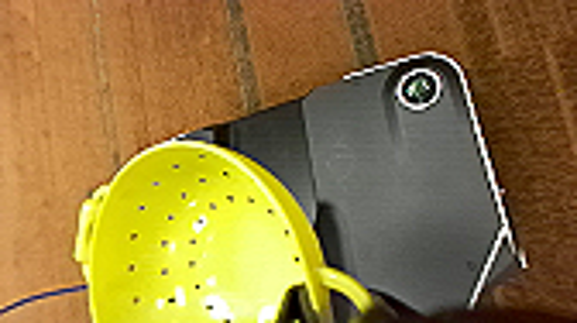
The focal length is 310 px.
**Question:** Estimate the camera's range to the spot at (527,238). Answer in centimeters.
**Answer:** 58.0 cm

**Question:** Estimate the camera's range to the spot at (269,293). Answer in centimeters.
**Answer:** 15.7 cm

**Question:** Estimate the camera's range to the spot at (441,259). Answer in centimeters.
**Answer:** 38.3 cm

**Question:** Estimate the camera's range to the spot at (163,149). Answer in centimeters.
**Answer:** 14.5 cm

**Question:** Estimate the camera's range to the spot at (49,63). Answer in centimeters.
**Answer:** 135.9 cm

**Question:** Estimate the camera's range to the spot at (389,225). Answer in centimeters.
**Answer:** 41.4 cm

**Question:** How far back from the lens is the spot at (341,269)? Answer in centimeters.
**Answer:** 43.0 cm

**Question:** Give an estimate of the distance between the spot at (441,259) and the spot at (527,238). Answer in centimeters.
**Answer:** 32.6 cm

